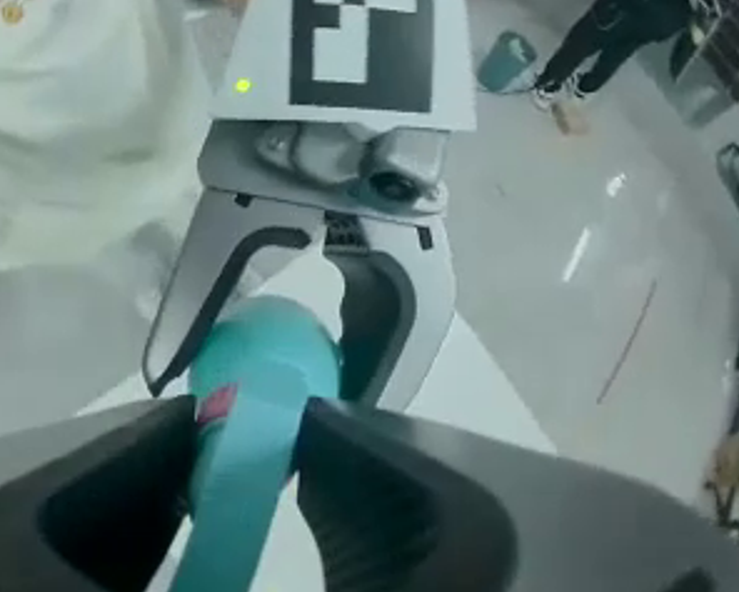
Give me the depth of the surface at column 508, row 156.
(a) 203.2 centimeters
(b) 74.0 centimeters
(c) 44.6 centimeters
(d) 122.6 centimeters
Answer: a
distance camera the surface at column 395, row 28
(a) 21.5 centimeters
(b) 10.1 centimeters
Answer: b
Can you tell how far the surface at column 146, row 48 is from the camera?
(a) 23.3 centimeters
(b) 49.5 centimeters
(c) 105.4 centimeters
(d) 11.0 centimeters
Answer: a
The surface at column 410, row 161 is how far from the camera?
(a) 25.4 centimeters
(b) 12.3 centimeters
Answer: b
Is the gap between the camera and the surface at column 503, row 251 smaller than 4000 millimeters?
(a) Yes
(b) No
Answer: a
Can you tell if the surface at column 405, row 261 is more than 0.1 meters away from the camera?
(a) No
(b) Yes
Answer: b
